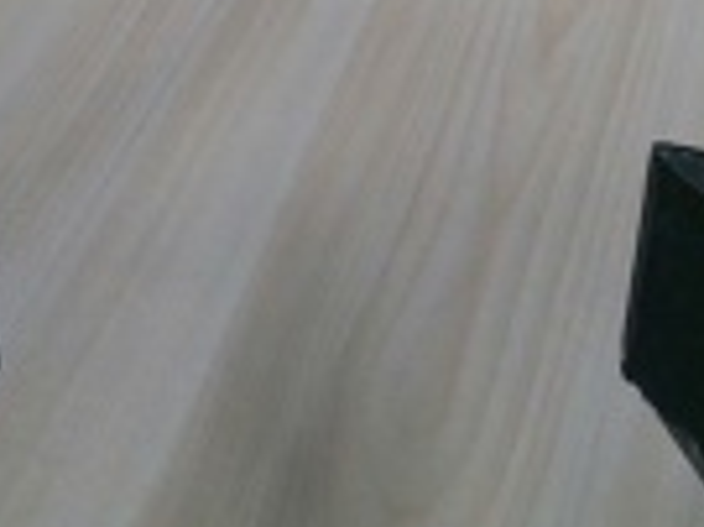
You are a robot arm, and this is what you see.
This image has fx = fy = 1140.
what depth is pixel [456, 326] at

207 millimeters

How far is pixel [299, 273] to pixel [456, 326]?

29 millimeters

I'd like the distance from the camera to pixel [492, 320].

209 millimeters

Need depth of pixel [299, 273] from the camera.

205 millimeters

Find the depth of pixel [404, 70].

240 millimeters

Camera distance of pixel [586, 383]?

206 millimeters

